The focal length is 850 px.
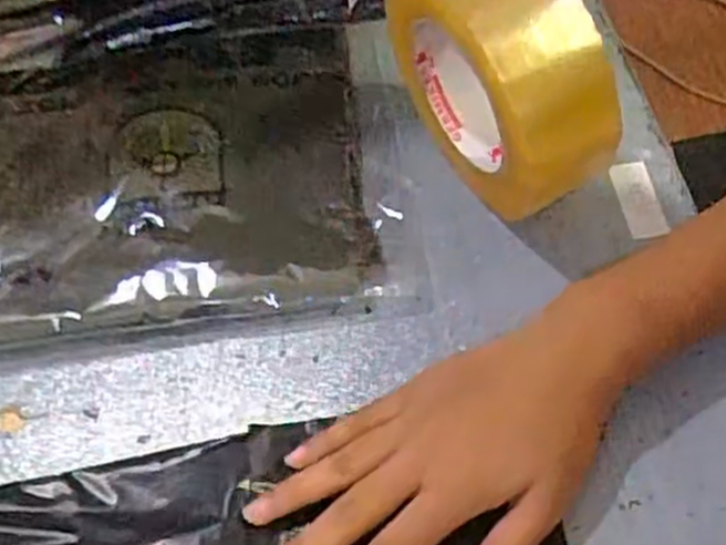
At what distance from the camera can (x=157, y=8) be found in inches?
21.26

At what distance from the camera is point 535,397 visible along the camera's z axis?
0.339 meters

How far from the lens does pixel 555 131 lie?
35.9 cm

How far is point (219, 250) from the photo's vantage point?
44.0cm

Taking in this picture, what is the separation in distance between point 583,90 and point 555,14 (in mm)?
34

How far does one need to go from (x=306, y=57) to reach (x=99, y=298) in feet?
0.617

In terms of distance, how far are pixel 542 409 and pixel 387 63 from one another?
0.265 meters

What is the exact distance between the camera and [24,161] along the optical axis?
487mm

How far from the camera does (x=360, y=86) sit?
512 millimetres

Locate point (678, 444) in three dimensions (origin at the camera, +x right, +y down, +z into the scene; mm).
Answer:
(141, 76, 355)

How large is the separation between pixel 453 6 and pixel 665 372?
0.610 feet

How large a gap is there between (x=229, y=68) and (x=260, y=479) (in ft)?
0.845

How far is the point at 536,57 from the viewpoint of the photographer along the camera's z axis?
0.353 metres

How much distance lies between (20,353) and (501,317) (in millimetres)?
232

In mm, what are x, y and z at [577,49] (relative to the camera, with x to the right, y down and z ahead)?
(94, -97, 361)

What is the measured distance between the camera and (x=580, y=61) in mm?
361

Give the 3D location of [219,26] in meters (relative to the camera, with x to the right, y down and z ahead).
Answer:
(-0.082, -0.148, 0.538)

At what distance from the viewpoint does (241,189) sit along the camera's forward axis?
18.36 inches
